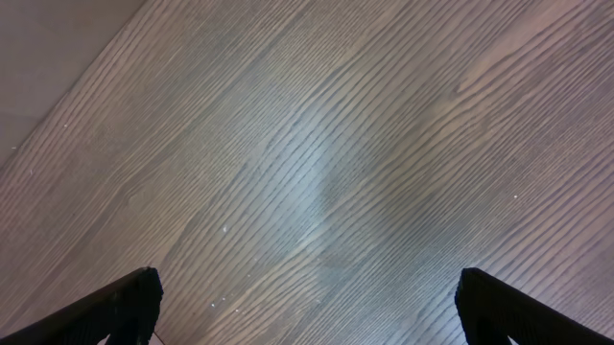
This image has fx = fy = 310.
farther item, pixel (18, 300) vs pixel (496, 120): Pixel (18, 300)
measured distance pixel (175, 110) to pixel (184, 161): 7.0 cm
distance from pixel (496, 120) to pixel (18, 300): 69.9 cm
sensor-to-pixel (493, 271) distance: 37.2 cm
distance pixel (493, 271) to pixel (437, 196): 11.1 cm
